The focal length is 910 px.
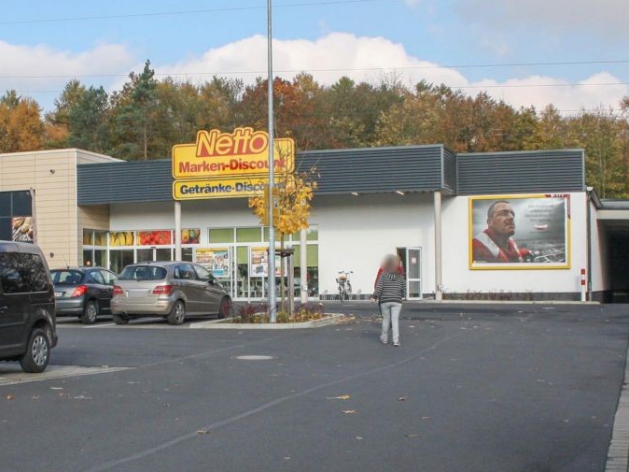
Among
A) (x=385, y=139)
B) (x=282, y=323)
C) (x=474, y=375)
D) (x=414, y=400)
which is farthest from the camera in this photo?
(x=385, y=139)

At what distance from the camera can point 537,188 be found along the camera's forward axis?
3787cm

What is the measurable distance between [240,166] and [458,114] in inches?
1074

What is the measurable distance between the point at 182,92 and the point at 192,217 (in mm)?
31679

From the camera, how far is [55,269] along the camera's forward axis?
25517 millimetres

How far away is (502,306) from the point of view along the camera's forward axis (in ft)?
112

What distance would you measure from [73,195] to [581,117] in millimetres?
42177

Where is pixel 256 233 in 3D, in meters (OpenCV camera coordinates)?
(-2.68, -0.13, 41.97)

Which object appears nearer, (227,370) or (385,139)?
(227,370)

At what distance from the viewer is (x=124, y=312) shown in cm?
2385

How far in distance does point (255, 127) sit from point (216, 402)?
52.2 metres

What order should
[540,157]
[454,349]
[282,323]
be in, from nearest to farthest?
[454,349], [282,323], [540,157]

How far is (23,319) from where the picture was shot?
1339 cm

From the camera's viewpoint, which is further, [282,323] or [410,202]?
[410,202]

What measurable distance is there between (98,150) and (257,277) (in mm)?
31513

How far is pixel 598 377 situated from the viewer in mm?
13335

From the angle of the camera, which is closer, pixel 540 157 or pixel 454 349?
pixel 454 349

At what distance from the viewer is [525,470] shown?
23.9ft

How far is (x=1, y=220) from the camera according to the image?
43.5 metres

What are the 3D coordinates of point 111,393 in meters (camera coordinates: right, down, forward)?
(-2.56, 1.99, 11.52)

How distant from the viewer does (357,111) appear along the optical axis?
70.0 m

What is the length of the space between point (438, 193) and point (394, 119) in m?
28.0

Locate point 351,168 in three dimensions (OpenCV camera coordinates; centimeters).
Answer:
(154, -280, 3811)
